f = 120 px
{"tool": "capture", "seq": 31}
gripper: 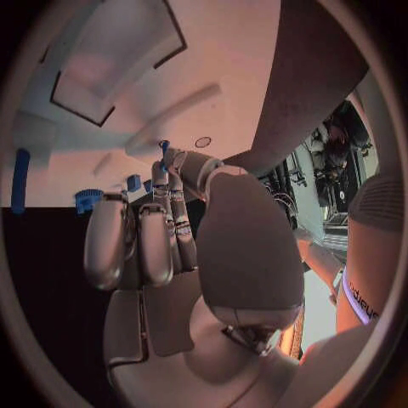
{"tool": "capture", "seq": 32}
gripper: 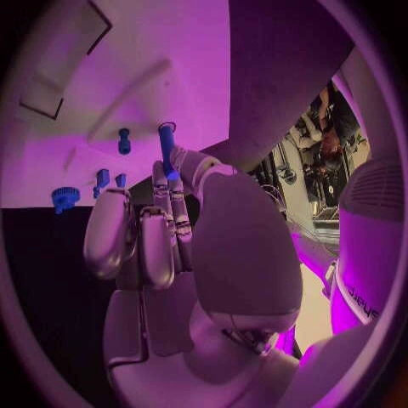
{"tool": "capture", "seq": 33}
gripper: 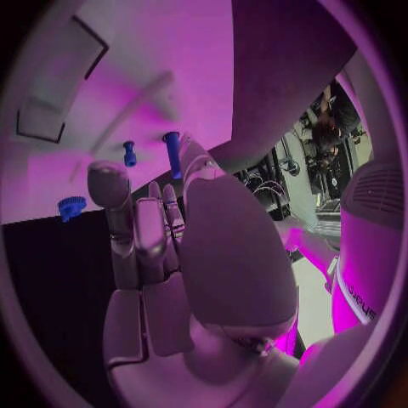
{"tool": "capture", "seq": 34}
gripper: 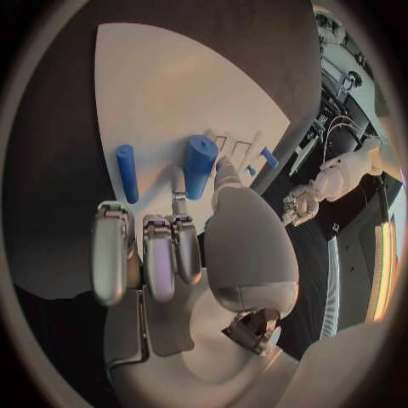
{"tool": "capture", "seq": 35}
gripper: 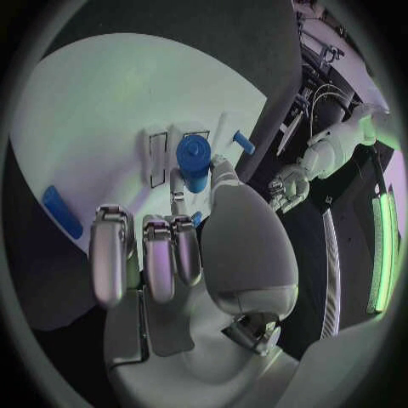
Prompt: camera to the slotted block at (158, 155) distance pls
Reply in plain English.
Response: Looks like 111 mm.

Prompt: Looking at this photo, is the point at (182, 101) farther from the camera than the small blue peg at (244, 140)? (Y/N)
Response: N.

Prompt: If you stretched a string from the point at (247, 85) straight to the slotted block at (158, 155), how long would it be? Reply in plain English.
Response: That's roughly 172 mm.

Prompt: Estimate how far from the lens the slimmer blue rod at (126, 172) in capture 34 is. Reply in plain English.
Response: Around 84 mm.

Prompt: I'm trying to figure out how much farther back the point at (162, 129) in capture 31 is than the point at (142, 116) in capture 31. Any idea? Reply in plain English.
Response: That's about 20 mm.

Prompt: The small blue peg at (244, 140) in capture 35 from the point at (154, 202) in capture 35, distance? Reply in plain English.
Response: Somewhere around 176 mm.

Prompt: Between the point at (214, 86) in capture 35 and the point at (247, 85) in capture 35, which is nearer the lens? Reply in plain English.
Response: The point at (214, 86) in capture 35 is nearer the lens.

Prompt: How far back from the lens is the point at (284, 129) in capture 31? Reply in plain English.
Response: Approximately 175 mm.

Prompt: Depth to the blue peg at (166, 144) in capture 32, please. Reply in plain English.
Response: 114 mm from the camera.

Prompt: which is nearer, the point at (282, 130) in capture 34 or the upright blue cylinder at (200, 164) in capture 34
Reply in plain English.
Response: The upright blue cylinder at (200, 164) in capture 34 is nearer.

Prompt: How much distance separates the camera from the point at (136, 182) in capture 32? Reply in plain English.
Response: It's about 237 mm away.

